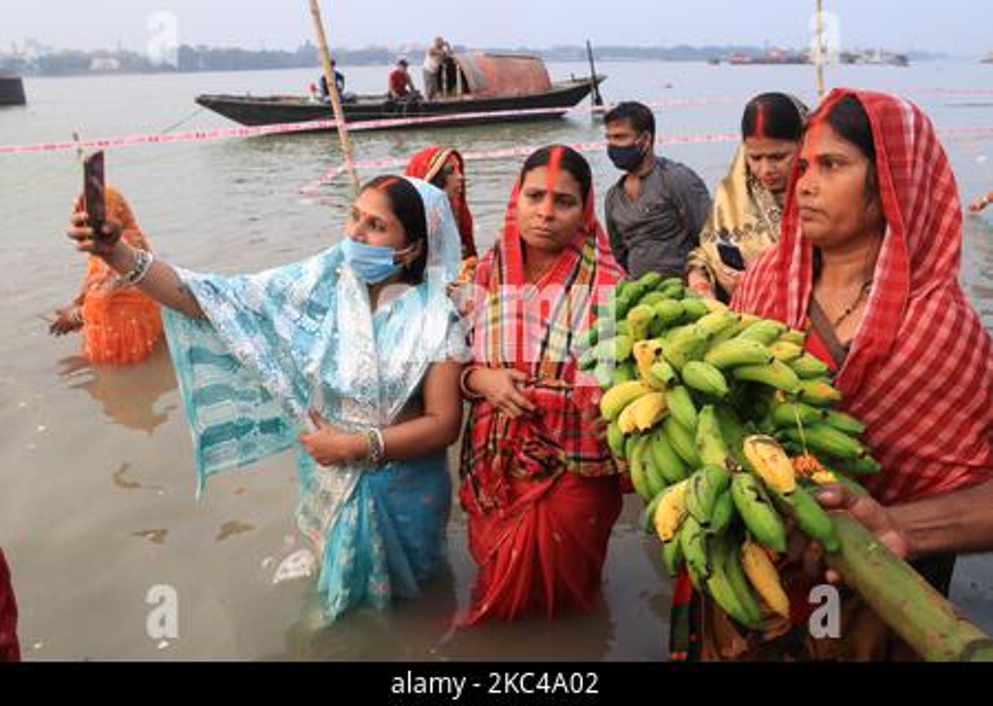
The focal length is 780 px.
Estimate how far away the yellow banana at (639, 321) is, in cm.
197.8
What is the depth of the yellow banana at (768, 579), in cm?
165.7
